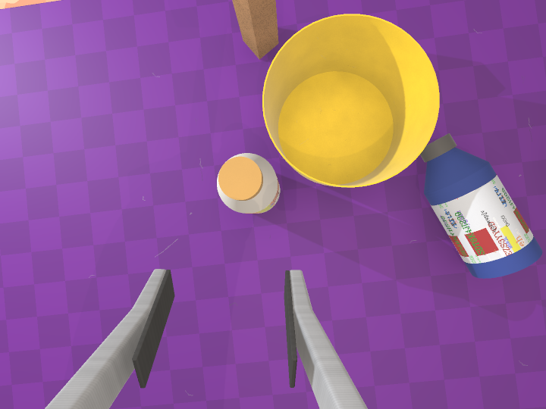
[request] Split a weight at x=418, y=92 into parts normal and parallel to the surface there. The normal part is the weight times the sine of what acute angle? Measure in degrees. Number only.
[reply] 5
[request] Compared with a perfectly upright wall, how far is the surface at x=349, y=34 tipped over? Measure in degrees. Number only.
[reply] 6
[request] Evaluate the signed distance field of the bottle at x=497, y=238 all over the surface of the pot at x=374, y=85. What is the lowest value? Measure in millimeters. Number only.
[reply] 16
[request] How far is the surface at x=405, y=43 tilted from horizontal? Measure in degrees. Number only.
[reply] 86
